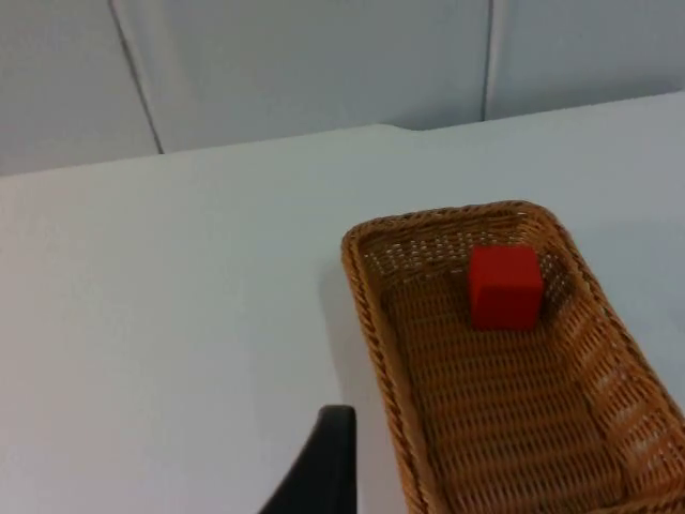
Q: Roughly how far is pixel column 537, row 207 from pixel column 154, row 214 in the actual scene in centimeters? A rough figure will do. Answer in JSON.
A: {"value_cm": 39}
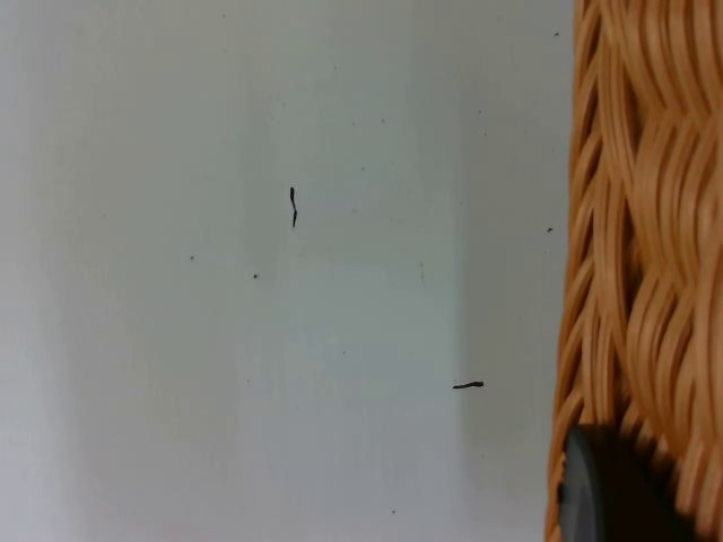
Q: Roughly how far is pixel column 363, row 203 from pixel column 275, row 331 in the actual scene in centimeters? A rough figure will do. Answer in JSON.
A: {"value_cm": 5}
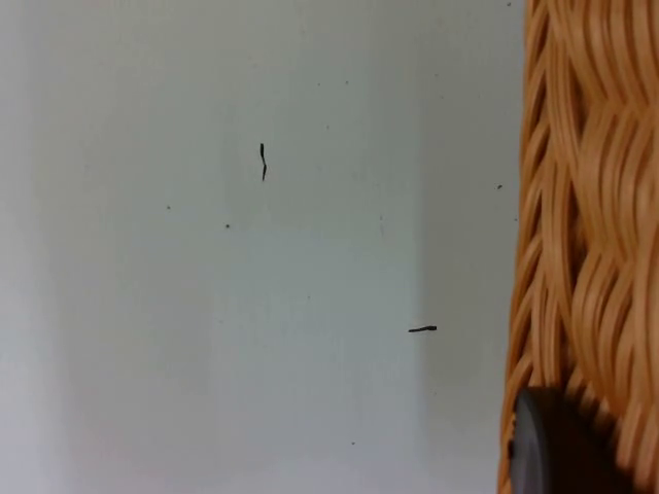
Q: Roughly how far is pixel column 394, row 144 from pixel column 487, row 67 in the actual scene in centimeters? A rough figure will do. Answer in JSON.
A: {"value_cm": 5}
